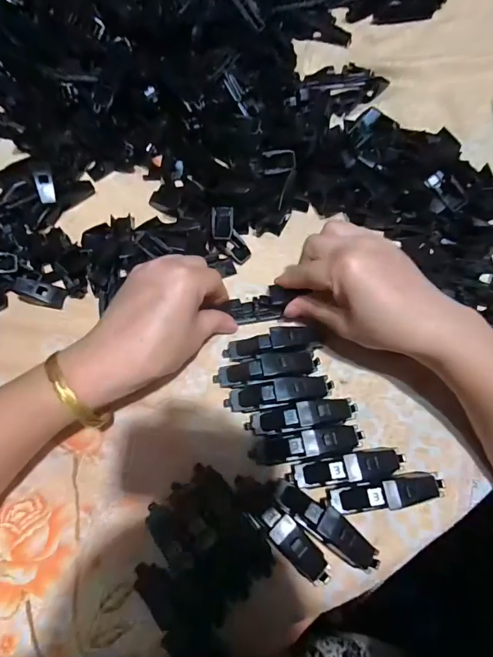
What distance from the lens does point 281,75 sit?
0.393 metres

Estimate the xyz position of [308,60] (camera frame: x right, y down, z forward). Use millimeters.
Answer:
(72, -315, 421)

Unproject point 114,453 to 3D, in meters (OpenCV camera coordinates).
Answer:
(-0.099, 0.094, 0.269)

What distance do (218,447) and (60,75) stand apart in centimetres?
40.3

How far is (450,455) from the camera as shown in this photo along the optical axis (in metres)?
0.266

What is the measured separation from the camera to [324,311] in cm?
26.9

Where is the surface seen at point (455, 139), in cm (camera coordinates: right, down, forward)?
(21.6, -19.6, 37.0)

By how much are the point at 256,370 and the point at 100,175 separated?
0.271m

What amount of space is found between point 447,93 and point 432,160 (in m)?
0.128

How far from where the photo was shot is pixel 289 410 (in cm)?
26.2

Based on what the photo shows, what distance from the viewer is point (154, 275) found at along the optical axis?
0.235m

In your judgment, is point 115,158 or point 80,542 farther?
point 115,158

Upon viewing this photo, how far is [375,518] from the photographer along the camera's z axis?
249mm

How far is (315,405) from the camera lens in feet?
0.858

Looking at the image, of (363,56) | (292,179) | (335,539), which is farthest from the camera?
(363,56)

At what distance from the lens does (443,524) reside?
0.251 meters

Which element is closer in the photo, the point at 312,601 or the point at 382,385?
the point at 312,601

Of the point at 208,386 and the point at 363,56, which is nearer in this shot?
the point at 208,386

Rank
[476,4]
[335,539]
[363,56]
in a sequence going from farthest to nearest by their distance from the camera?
1. [476,4]
2. [363,56]
3. [335,539]

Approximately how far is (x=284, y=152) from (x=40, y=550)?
365mm

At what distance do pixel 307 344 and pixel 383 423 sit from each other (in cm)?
8.3

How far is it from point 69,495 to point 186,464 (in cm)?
8.6

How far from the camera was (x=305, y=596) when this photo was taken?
0.768ft
